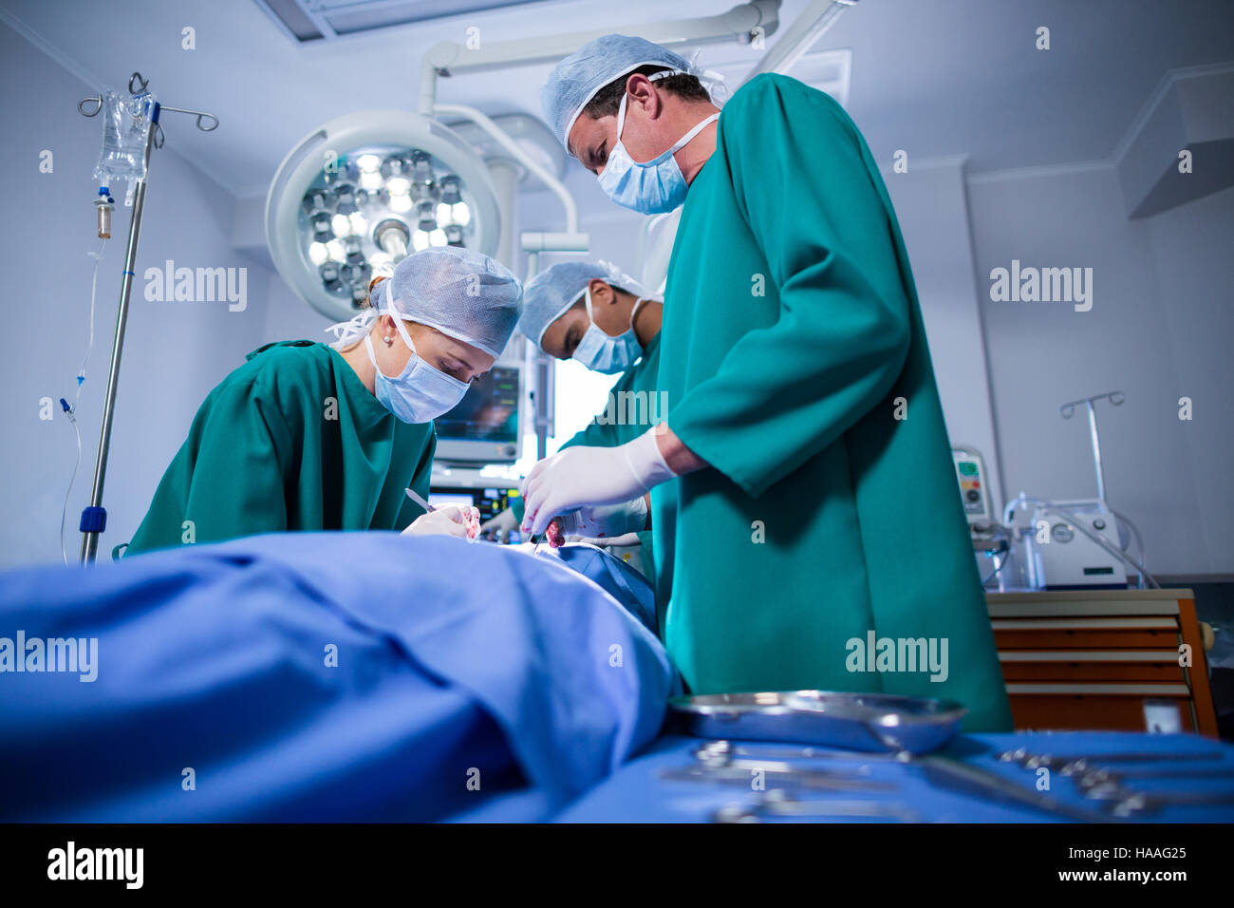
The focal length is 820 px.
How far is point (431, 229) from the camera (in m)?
2.128
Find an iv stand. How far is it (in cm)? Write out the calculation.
Pixel: (122, 317)
Edge pixels: (89, 562), (144, 81)
Size in pixels = √((144 − 89)² + (562 − 81)²) = 484 px
Real size ≈ 134.1 cm
Distance = focal length × real size / size in pixels = 820 × 134.1 / 484 = 227.2 cm
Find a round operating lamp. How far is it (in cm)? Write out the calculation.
Pixel: (374, 204)
Edge pixels: (271, 249), (480, 160)
Size in pixels = √((480 − 271)² + (249 − 160)²) = 227 px
Real size ≈ 56.6 cm
Distance = focal length × real size / size in pixels = 820 × 56.6 / 227 = 204.5 cm
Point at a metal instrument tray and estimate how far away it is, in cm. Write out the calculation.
Pixel: (825, 718)
Edge pixels: (669, 708), (958, 726)
Size in pixels = √((958 − 669)² + (726 − 708)²) = 290 px
Real size ≈ 26.7 cm
Distance = focal length × real size / size in pixels = 820 × 26.7 / 290 = 75.5 cm
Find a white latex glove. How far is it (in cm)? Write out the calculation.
Pixel: (591, 479)
Edge pixels: (523, 501), (662, 456)
Size in pixels = √((662 − 523)² + (501 − 456)²) = 146 px
Real size ≈ 21.5 cm
Distance = focal length × real size / size in pixels = 820 × 21.5 / 146 = 120.8 cm
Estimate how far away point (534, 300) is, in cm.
228.5
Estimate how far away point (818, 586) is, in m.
1.025
